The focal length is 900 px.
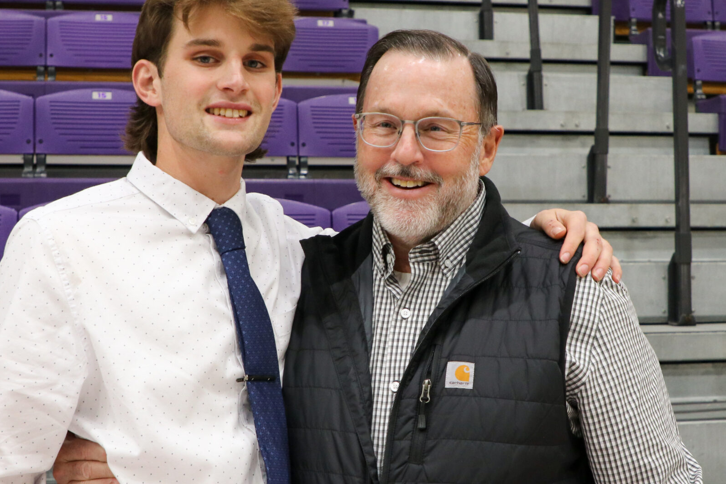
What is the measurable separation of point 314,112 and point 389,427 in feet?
9.53

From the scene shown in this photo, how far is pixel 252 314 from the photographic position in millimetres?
1198

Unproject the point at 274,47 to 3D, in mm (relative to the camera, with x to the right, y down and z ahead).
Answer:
(-125, -277, 1285)

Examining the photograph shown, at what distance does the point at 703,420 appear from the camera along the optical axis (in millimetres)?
2597

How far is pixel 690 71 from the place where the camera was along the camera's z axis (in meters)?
4.73

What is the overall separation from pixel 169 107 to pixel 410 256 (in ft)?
1.30

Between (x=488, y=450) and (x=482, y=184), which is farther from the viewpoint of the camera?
(x=482, y=184)

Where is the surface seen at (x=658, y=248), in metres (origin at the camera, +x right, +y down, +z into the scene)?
(1.15, 0.02, 3.45)

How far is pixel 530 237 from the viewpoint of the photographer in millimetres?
1295

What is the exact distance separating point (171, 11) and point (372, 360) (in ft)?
1.82

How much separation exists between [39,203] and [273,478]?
8.31 ft

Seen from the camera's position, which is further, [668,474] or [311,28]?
[311,28]

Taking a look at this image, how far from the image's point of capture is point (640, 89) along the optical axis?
4.56 meters

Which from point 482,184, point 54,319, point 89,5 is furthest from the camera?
point 89,5

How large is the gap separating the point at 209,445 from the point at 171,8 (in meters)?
0.59

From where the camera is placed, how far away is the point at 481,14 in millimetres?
5025

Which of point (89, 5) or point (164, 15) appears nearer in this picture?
point (164, 15)

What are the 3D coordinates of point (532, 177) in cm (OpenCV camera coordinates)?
(70, -27, 369)

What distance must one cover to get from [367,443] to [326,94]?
10.6ft

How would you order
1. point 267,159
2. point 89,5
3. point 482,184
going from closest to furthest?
point 482,184, point 267,159, point 89,5

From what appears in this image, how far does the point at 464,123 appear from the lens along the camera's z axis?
4.23 feet

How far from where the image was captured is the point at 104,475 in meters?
1.15

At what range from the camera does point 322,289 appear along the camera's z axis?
4.33 feet
